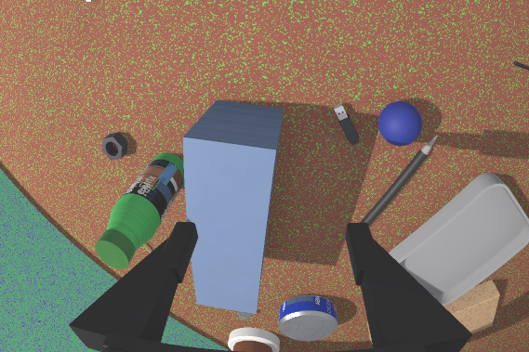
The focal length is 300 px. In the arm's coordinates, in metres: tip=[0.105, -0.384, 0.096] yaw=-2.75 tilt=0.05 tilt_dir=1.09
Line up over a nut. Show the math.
Nut: pixel (112, 149)
Going straight down, the gripper lands at: (285, 122)
Offset right in the image ≈ -0.191 m
Offset up in the image ≈ -0.025 m
Image right, in the arm's axes = (cos(yaw), sin(yaw)) = (cos(-2.75), sin(-2.75)) = (-0.924, -0.382)
Image up, in the arm's axes = (-sin(yaw), cos(yaw)) = (0.382, -0.924)
Move = offset right × image right + offset up × image up = -0.191 × (-0.924, -0.382) + (-0.025) × (0.382, -0.924) = (0.167, 0.096) m
Goal = tip + move = (0.105, -0.384) + (0.167, 0.096) = (0.272, -0.288) m
Length of the move = √(0.167² + 0.096²) = 0.193 m
Already lined up (within 0.02 m)? 0.193 ≥ 0.02, so no
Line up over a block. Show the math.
Block: pixel (231, 200)
Going straight down, the gripper lands at: (285, 122)
Offset right in the image ≈ -0.035 m
Offset up in the image ≈ -0.027 m
Image right, in the arm's axes = (cos(yaw), sin(yaw)) = (cos(-2.75), sin(-2.75)) = (-0.924, -0.382)
Image up, in the arm's axes = (-sin(yaw), cos(yaw)) = (0.382, -0.924)
Move = offset right × image right + offset up × image up = -0.035 × (-0.924, -0.382) + (-0.027) × (0.382, -0.924) = (0.022, 0.038) m
Goal = tip + move = (0.105, -0.384) + (0.022, 0.038) = (0.127, -0.346) m
Length of the move = √(0.022² + 0.038²) = 0.044 m
Already lined up (within 0.02 m)? 0.044 ≥ 0.02, so no
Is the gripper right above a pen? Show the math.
Pen: pixel (399, 183)
Going straight down, the gripper lands at: (285, 122)
Offset right in the image ≈ 0.115 m
Offset up in the image ≈ -0.058 m
Image right, in the arm's axes = (cos(yaw), sin(yaw)) = (cos(-2.75), sin(-2.75)) = (-0.924, -0.382)
Image up, in the arm's axes = (-sin(yaw), cos(yaw)) = (0.382, -0.924)
Move = offset right × image right + offset up × image up = 0.115 × (-0.924, -0.382) + (-0.058) × (0.382, -0.924) = (-0.128, 0.010) m
Goal = tip + move = (0.105, -0.384) + (-0.128, 0.010) = (-0.023, -0.374) m
Length of the move = √((-0.128)² + 0.010²) = 0.128 m
Lined up (within 0.02 m)? 0.128 ≥ 0.02, so no
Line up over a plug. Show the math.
Plug: pixel (347, 124)
Going straight down, the gripper lands at: (285, 122)
Offset right in the image ≈ 0.055 m
Offset up in the image ≈ 0.003 m
Image right, in the arm's axes = (cos(yaw), sin(yaw)) = (cos(-2.75), sin(-2.75)) = (-0.924, -0.382)
Image up, in the arm's axes = (-sin(yaw), cos(yaw)) = (0.382, -0.924)
Move = offset right × image right + offset up × image up = 0.055 × (-0.924, -0.382) + 0.003 × (0.382, -0.924) = (-0.050, -0.024) m
Goal = tip + move = (0.105, -0.384) + (-0.050, -0.024) = (0.055, -0.408) m
Length of the move = √((-0.050)² + (-0.024)²) = 0.055 m
Already lined up (within 0.02 m)? 0.055 ≥ 0.02, so no
